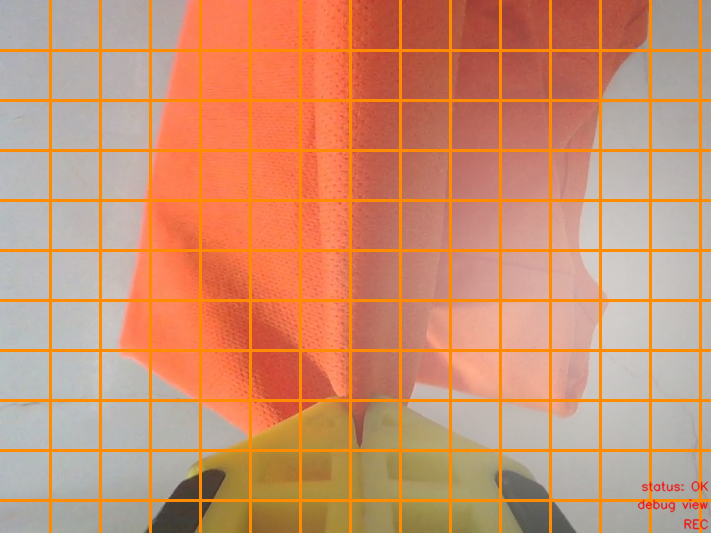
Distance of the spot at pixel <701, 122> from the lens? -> Roughly 22.9 centimetres.
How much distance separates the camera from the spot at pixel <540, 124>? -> Roughly 21.5 centimetres.
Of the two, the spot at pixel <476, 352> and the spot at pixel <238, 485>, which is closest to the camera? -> The spot at pixel <238, 485>.
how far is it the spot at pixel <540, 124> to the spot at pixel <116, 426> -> Roughly 26.4 centimetres.
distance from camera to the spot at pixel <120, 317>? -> Roughly 22.2 centimetres.
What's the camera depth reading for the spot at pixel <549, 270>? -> Roughly 21.1 centimetres.
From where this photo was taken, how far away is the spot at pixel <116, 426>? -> Roughly 22.2 centimetres.
